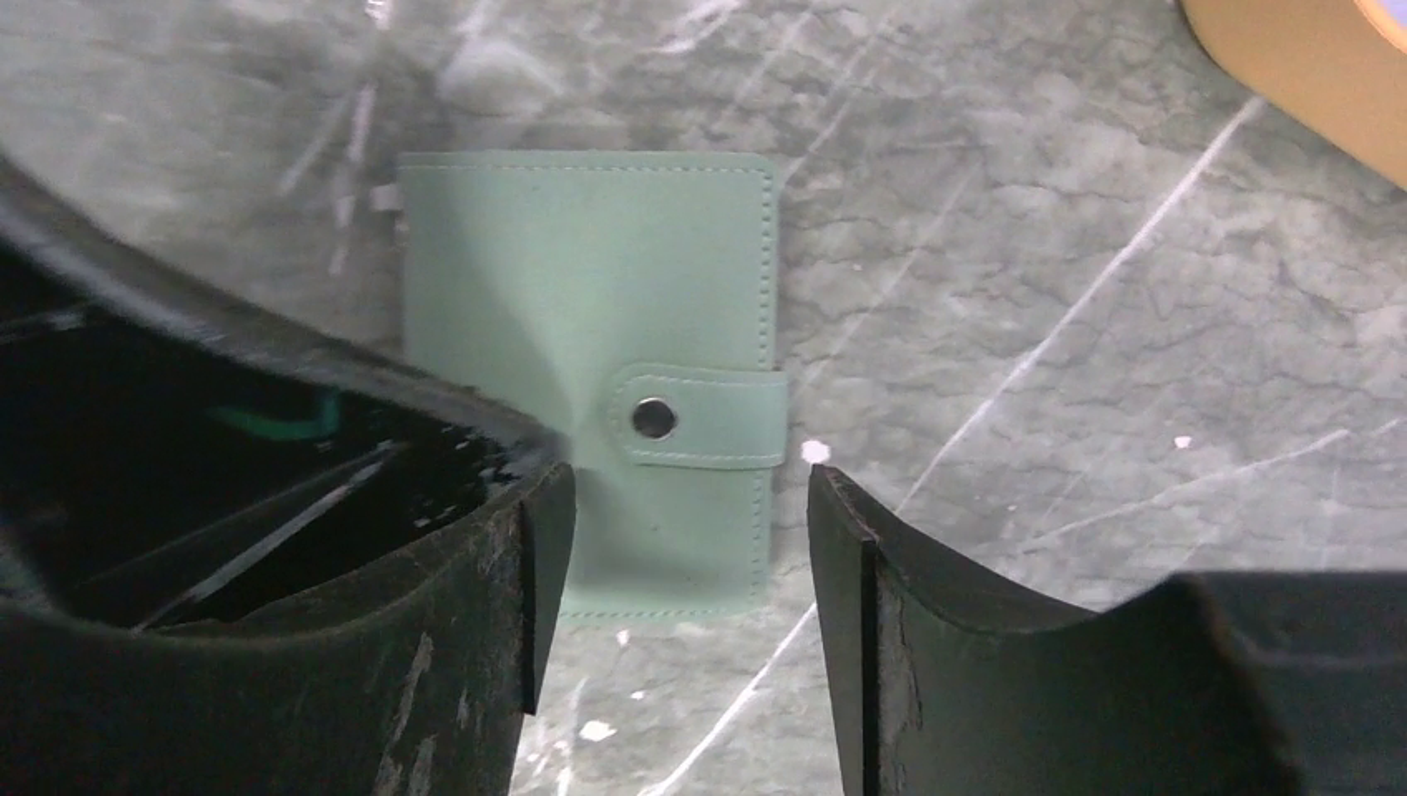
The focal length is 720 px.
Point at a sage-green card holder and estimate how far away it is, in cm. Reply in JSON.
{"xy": [593, 264], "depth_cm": 14.9}
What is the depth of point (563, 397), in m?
0.15
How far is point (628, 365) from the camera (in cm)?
15.2
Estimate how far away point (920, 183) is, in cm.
16.4
